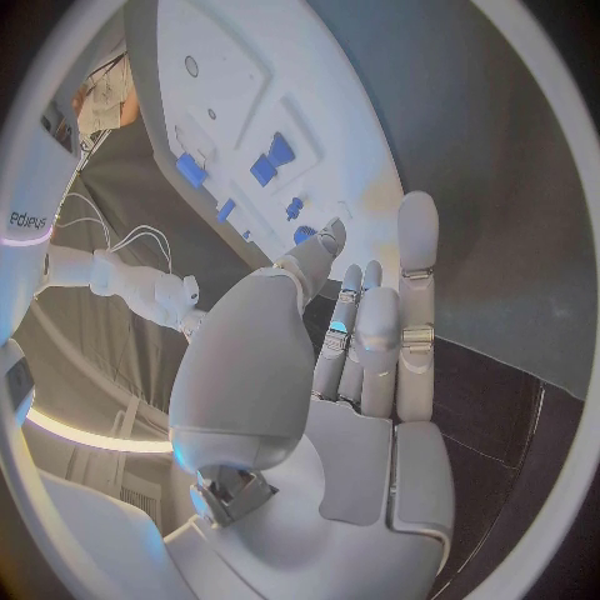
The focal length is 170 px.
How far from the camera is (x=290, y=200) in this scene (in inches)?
7.73

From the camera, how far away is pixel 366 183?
0.388 feet

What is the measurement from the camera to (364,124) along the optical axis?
8.3 centimetres

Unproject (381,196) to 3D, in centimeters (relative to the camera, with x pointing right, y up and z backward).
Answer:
(6.4, 6.8, -11.9)

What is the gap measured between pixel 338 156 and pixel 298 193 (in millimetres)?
72

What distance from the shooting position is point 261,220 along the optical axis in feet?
0.926

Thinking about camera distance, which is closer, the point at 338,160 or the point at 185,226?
the point at 338,160

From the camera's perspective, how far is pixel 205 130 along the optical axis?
16.6cm

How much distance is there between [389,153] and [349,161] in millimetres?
32

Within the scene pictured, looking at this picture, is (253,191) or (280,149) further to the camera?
(253,191)

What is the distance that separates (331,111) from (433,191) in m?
0.085

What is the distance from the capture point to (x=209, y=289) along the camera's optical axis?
1.162 metres

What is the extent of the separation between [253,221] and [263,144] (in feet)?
0.555

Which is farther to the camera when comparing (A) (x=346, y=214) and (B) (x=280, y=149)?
(A) (x=346, y=214)

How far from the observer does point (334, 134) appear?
3.95 inches

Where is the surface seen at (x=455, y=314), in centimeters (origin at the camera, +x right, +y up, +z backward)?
(18.8, -1.3, -15.9)

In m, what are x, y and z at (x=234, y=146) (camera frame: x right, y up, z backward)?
(-0.081, 0.146, -0.160)

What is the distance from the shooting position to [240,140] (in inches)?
5.98

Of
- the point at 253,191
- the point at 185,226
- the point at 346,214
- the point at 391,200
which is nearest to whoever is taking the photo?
the point at 391,200

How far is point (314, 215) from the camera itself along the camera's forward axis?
19.3cm

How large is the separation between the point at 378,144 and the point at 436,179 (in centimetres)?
4.6

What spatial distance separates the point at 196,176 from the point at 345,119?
1.018 feet

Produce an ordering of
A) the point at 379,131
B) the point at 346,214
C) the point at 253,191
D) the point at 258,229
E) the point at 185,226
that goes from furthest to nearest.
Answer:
the point at 185,226 > the point at 258,229 > the point at 253,191 > the point at 346,214 > the point at 379,131
